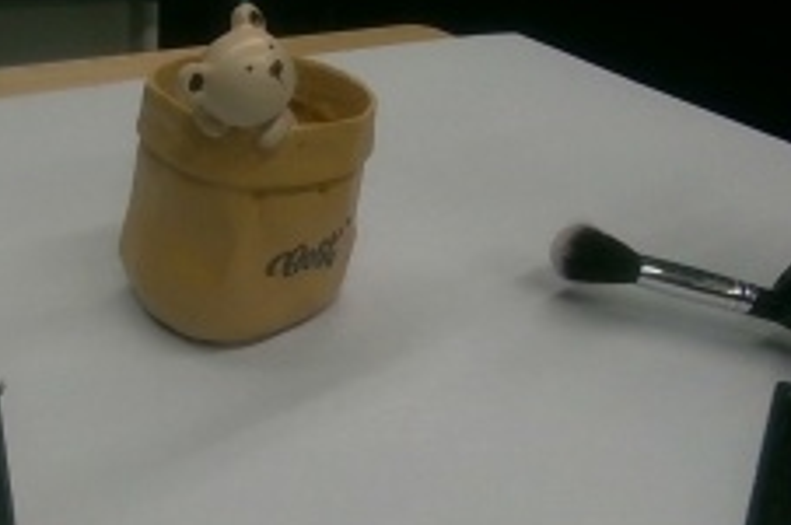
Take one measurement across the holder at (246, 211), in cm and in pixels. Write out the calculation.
True size ≈ 9.7 cm
Edge pixels: (214, 340), (273, 35)
Size in the image = √((273 − 214)² + (340 − 35)²) = 311 px
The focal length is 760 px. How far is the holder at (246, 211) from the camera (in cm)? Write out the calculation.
Distance from the camera = focal length × true size / size in the image = 760 × 9.7 / 311 = 23.7 cm
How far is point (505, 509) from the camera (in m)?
0.22
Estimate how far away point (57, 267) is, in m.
0.29
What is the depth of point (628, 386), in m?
0.28
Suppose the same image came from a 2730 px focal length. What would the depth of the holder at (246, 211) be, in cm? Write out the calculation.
Distance from the camera = focal length × true size / size in the image = 2730 × 9.7 / 311 = 85.1 cm
